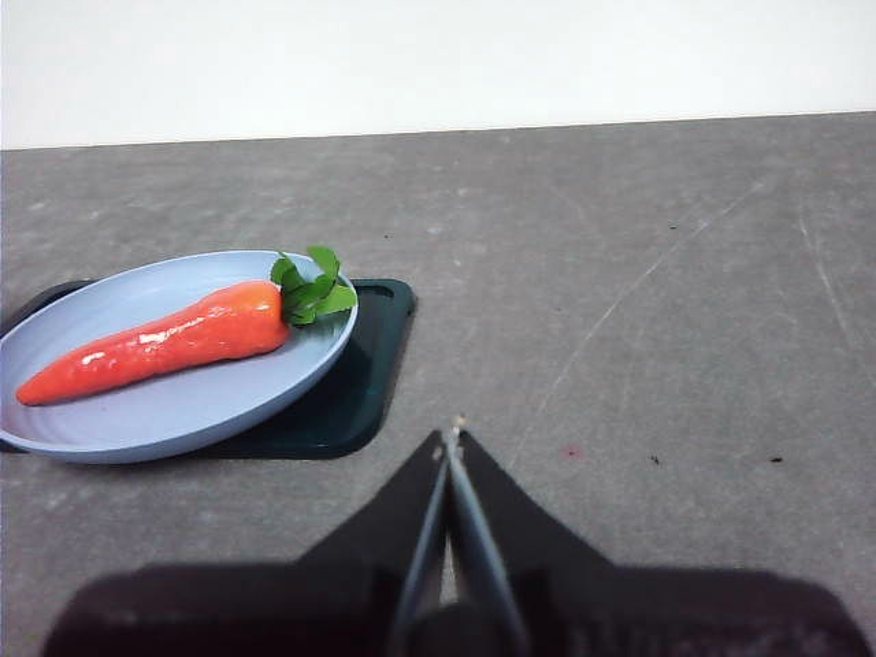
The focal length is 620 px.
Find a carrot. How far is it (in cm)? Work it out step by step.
Pixel: (241, 320)
Edges: (66, 399), (336, 273)
Size in pixels = sqrt((336 - 66)^2 + (399 - 273)^2) = 298 px
Actual size ≈ 15.4 cm
Depth = focal length * actual size / size in pixels = 620 * 15.4 / 298 = 32.0 cm
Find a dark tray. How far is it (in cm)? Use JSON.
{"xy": [336, 418], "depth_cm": 31.0}
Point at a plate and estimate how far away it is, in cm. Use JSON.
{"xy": [189, 409], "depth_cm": 31.8}
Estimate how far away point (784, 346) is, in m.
0.34
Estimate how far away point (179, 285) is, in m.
0.41
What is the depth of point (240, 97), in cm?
71.7
